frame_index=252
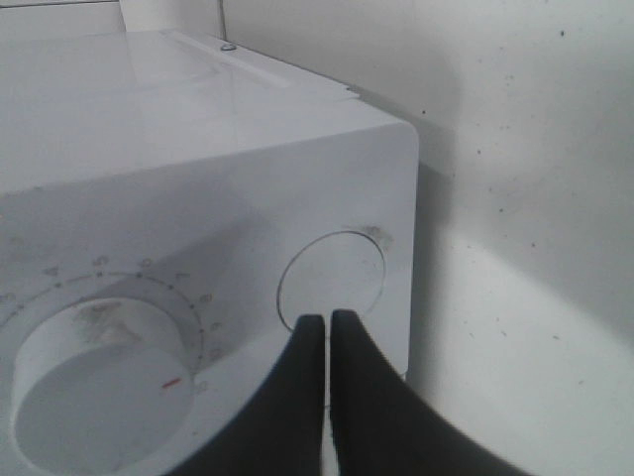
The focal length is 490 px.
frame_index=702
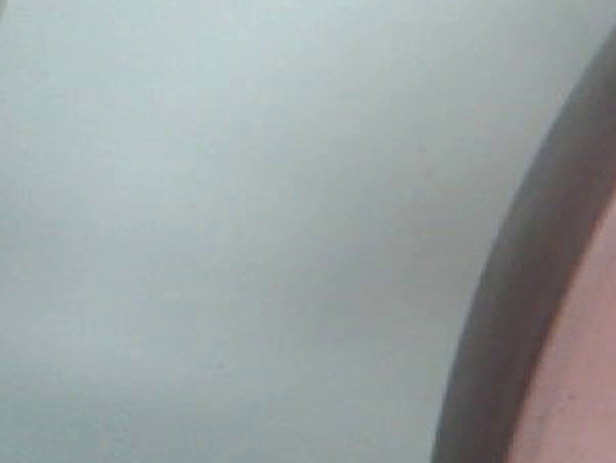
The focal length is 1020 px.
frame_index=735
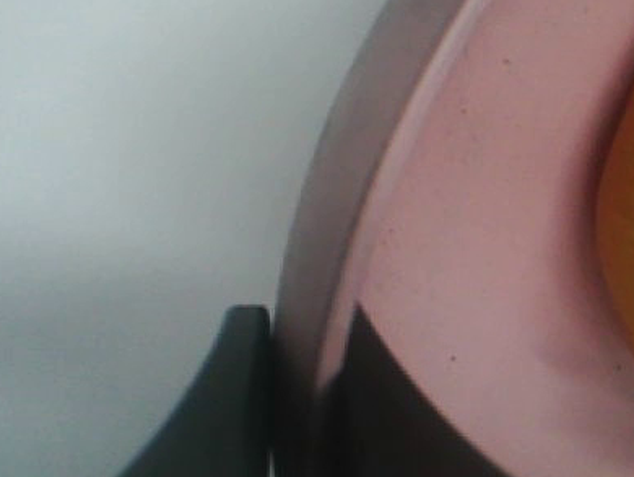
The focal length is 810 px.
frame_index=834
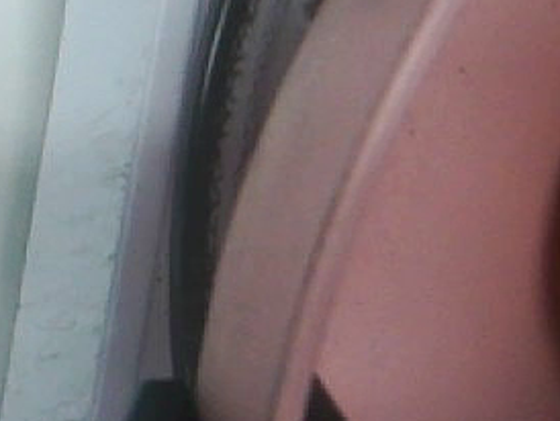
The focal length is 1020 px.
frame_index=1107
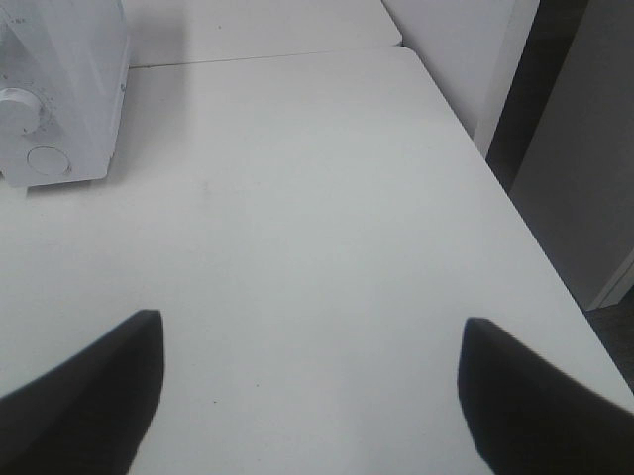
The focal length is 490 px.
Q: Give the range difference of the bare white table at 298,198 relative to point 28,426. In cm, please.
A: 44.0 cm
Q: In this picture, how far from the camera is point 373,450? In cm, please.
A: 33.9 cm
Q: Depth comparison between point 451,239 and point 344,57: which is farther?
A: Point 344,57
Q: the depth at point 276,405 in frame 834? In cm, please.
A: 9.4 cm
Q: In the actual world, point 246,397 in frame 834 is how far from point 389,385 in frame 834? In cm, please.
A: 3.9 cm
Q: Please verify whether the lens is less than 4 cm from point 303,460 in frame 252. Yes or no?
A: No
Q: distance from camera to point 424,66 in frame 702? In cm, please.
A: 22.0 cm
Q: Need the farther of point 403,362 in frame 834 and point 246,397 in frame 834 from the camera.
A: Point 403,362 in frame 834
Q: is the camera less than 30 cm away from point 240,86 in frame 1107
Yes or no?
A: No
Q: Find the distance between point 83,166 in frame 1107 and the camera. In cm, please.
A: 49.1 cm
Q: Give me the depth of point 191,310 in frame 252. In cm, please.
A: 12.5 cm
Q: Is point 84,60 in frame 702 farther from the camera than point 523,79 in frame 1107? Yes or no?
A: No
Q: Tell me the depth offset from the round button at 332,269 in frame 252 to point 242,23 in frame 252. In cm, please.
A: 17.7 cm
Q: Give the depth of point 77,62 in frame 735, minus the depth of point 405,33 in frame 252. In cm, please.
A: 4.5 cm
